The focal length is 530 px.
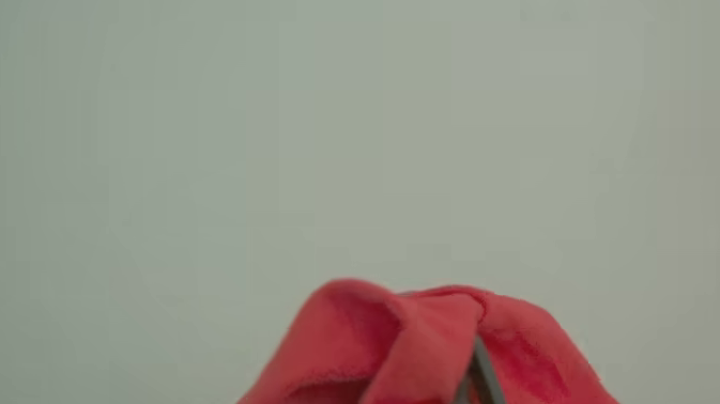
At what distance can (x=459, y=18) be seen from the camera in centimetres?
44.9

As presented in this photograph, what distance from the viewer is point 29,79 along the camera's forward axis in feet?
1.279

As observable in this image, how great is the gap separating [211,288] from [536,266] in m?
0.307

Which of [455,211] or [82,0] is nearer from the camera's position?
[82,0]

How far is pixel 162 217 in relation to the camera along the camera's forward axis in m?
0.425

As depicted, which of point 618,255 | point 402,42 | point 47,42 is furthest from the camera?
point 618,255

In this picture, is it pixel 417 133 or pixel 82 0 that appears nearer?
pixel 82 0

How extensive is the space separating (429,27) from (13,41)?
29.1cm

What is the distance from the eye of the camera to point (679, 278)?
0.550m

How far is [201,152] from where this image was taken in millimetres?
424

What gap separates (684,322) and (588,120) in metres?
0.287

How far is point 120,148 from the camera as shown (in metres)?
0.410

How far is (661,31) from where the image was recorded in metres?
0.492

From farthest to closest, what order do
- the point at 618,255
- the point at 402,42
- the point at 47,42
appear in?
the point at 618,255
the point at 402,42
the point at 47,42

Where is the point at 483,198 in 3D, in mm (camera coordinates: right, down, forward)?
(115, -3, 485)

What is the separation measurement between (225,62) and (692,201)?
0.491 m

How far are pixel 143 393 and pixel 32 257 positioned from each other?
0.135 metres

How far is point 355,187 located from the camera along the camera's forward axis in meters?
0.457

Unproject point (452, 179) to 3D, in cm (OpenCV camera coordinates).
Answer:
(8.4, -2.0, 47.6)

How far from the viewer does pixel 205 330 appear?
0.447 m

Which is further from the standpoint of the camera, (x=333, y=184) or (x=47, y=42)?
(x=333, y=184)

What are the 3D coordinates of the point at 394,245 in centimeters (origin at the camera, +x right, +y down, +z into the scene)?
(3.1, 4.0, 47.5)

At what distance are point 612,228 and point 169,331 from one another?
43.5 centimetres
